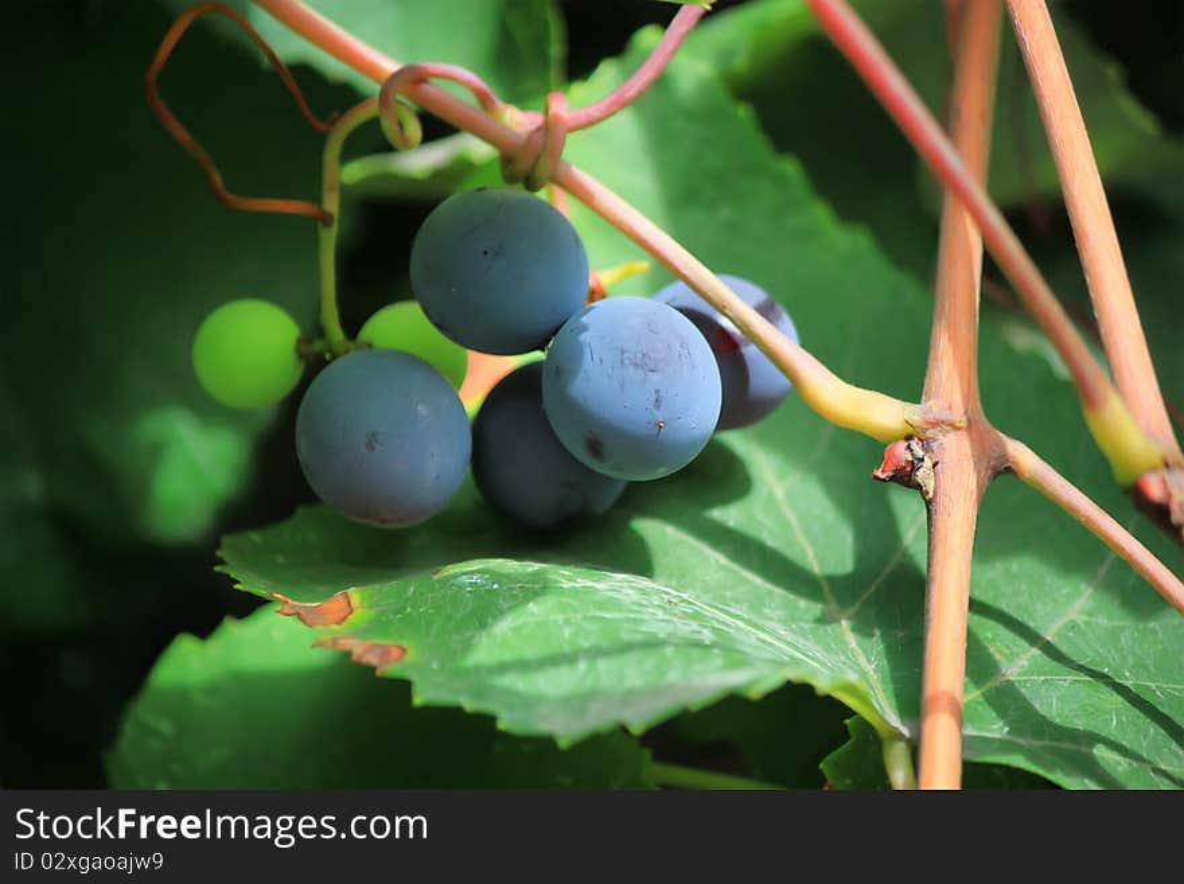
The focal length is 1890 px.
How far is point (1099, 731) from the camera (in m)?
0.144
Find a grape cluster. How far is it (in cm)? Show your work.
Pixel: (537, 409)
Opposite edges: (203, 382), (774, 366)
Size in the image = sqrt((774 - 203)^2 + (382 - 366)^2) = 571 px
Real size: about 4.5 cm
Depth = focal length * real size / size in the image = 1890 * 4.5 / 571 = 14.9 cm
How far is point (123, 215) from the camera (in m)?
0.190
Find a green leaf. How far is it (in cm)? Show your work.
Pixel: (324, 727)
Opposite edges: (131, 707), (643, 767)
Size in the image = sqrt((643 - 131)^2 + (767 - 707)^2) = 516 px
Real size: about 4.5 cm
Depth = focal length * real size / size in the image = 1890 * 4.5 / 516 = 16.5 cm
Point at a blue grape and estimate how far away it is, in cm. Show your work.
Pixel: (631, 388)
Opposite edges: (584, 310), (680, 468)
Size in the image = sqrt((680 - 584)^2 + (468 - 310)^2) = 185 px
Real size: about 1.4 cm
Depth = focal length * real size / size in the image = 1890 * 1.4 / 185 = 14.3 cm
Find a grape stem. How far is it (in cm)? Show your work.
Pixel: (333, 219)
Opposite edges: (330, 351), (346, 112)
Size in the image = sqrt((346 - 330)^2 + (351 - 112)^2) = 240 px
Real size: about 1.9 cm
Depth = focal length * real size / size in the image = 1890 * 1.9 / 240 = 15.0 cm
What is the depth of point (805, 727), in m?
0.172
